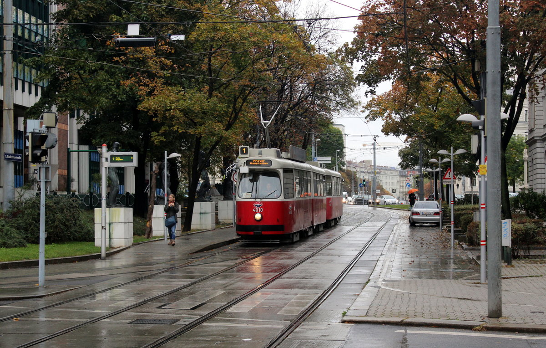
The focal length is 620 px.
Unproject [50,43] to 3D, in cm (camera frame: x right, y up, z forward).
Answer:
(-1141, 669, 3191)

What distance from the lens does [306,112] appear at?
42.2m

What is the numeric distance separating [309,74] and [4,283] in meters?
27.1

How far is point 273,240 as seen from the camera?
2556 centimetres

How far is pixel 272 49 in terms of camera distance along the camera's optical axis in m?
29.5

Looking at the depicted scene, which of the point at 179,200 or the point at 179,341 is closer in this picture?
the point at 179,341

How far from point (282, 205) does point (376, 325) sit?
45.1ft

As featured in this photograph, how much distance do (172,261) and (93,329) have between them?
9648mm

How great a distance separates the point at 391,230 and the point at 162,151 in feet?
43.3

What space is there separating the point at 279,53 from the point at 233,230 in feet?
30.0

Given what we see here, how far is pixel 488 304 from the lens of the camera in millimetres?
9383

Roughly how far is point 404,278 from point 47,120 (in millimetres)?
8896

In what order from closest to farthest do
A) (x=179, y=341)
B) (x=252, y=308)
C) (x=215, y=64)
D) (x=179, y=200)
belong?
(x=179, y=341)
(x=252, y=308)
(x=215, y=64)
(x=179, y=200)

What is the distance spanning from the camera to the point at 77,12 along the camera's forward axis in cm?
2978

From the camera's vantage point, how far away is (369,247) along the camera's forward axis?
22.8 meters

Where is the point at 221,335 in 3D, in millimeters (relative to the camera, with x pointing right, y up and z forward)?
(-702, -2220, 8531)

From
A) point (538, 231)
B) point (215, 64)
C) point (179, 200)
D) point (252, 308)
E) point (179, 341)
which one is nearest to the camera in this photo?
point (179, 341)

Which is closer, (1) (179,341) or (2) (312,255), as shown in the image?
(1) (179,341)

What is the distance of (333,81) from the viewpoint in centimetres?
4088

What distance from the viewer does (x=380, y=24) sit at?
74.6 ft

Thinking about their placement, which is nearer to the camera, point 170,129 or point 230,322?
point 230,322

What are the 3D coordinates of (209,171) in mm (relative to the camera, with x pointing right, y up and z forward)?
(-4922, 231, 48562)

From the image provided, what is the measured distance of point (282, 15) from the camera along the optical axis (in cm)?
3569
